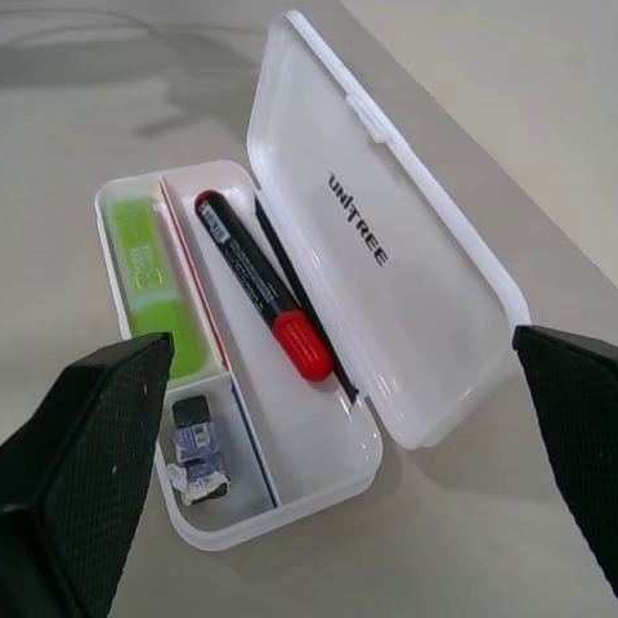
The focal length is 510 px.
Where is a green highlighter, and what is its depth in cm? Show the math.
Location: (156, 305)
Opposite edges: (125, 298), (174, 279)
Apparent span = √((174 − 125)² + (298 − 279)²) = 53 px
Real span ≈ 2.5 cm
Distance = focal length × real span ÷ apparent span = 510 × 2.5 ÷ 53 = 24.1 cm
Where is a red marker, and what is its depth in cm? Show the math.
Location: (274, 301)
Opposite edges: (248, 295), (277, 276)
Apparent span = √((277 − 248)² + (295 − 276)²) = 35 px
Real span ≈ 1.7 cm
Distance = focal length × real span ÷ apparent span = 510 × 1.7 ÷ 35 = 24.8 cm
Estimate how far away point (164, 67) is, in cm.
38.2
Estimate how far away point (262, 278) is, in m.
0.25
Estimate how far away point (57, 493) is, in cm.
5.8
